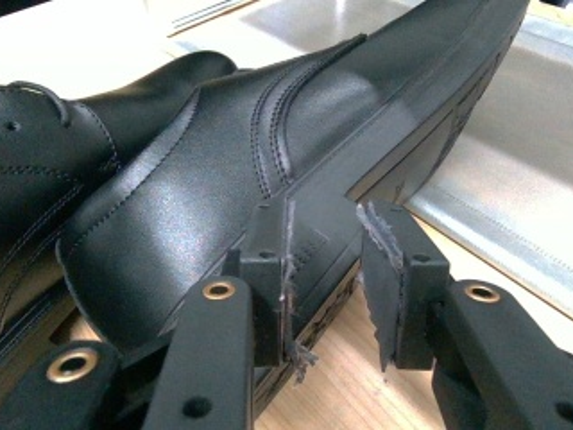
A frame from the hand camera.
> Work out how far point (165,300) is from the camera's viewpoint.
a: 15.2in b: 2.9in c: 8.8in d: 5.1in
d
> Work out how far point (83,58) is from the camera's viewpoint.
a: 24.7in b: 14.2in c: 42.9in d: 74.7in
b
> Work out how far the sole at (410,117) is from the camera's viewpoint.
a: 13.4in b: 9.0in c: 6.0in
c
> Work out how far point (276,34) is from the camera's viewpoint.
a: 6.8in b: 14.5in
b
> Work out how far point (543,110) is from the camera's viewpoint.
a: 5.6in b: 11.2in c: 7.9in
b
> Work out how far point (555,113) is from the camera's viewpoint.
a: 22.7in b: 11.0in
b
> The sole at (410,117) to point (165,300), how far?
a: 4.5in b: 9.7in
a
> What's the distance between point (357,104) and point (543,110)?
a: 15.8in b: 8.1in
b
